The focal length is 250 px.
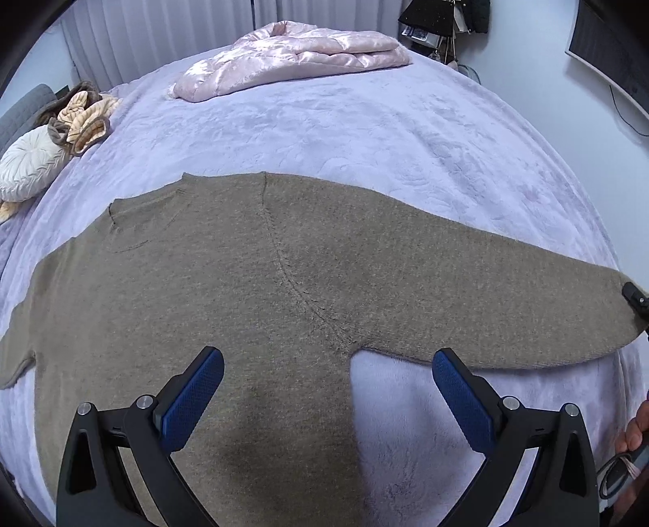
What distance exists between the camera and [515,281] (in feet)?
0.58

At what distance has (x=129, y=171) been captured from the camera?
0.28 metres

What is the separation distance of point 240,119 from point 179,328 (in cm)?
31.6

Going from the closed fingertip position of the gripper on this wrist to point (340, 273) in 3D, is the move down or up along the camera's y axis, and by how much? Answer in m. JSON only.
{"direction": "up", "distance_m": 0.038}

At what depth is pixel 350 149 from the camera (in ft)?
0.89

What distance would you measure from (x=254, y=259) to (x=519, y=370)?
0.24 m

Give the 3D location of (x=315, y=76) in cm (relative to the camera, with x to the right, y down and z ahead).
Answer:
(-2.4, -43.1, 41.3)

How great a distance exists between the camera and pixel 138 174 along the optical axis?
27.8 cm

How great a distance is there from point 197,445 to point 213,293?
0.388 ft

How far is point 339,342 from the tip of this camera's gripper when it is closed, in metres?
0.04

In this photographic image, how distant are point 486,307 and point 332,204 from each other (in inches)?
6.25

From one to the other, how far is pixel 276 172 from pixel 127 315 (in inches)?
8.40

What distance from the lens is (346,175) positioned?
0.818ft

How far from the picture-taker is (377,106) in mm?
322

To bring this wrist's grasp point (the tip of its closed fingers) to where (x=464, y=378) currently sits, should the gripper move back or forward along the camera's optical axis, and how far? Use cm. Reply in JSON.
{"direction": "back", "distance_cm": 5.1}

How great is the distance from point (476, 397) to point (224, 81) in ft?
2.05

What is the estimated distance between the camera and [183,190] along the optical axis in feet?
0.80

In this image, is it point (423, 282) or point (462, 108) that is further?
point (462, 108)

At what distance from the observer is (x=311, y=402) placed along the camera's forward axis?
0.487ft

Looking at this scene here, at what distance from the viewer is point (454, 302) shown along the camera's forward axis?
0.572ft

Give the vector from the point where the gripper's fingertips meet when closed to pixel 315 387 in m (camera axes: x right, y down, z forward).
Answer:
(-0.007, 0.037, 0.022)

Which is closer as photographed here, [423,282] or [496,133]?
[423,282]

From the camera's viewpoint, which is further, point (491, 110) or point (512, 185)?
point (491, 110)

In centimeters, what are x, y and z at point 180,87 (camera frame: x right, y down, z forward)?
(-37.2, -48.4, 41.8)

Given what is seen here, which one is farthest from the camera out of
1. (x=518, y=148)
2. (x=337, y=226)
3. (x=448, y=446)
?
(x=518, y=148)

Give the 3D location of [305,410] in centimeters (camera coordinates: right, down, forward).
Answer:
(-1.4, 8.6, 14.7)

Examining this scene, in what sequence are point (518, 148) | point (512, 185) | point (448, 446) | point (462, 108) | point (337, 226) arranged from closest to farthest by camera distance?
1. point (448, 446)
2. point (337, 226)
3. point (512, 185)
4. point (518, 148)
5. point (462, 108)
